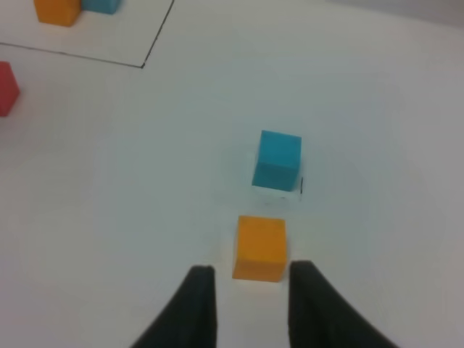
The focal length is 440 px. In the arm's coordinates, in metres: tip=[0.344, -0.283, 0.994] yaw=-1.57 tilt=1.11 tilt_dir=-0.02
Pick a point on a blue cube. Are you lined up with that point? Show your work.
Blue cube: at (277, 162)
Going straight down, the gripper lands: below the image
Gap right in the image ≈ 0.058 m
Gap up in the image ≈ 0.221 m
Image right, in the arm's axes = (cos(yaw), sin(yaw)) = (cos(-1.57), sin(-1.57)) = (0.001, -1.000)
Image up, in the arm's axes = (-sin(yaw), cos(yaw)) = (1.000, 0.001)
Move = gap right · image right + gap up · image up = 0.058 · (0.001, -1.000) + 0.221 · (1.000, 0.001) = (0.221, -0.058) m
New position = tip + move = (0.344, -0.283) + (0.221, -0.058) = (0.565, -0.341) m
Distance to move = √(0.221² + (-0.058)²) = 0.228 m
Lined up (within 0.02 m)? 0.228 ≥ 0.02, so no
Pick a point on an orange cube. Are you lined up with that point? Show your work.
Orange cube: at (260, 249)
Going straight down, the gripper lands: below the image
Gap right in the image ≈ 0.038 m
Gap up in the image ≈ 0.128 m
Image right, in the arm's axes = (cos(yaw), sin(yaw)) = (cos(-1.57), sin(-1.57)) = (0.001, -1.000)
Image up, in the arm's axes = (-sin(yaw), cos(yaw)) = (1.000, 0.001)
Move = gap right · image right + gap up · image up = 0.038 · (0.001, -1.000) + 0.128 · (1.000, 0.001) = (0.128, -0.038) m
New position = tip + move = (0.344, -0.283) + (0.128, -0.038) = (0.472, -0.321) m
Distance to move = √(0.128² + (-0.038)²) = 0.134 m
Lined up (within 0.02 m)? 0.134 ≥ 0.02, so no
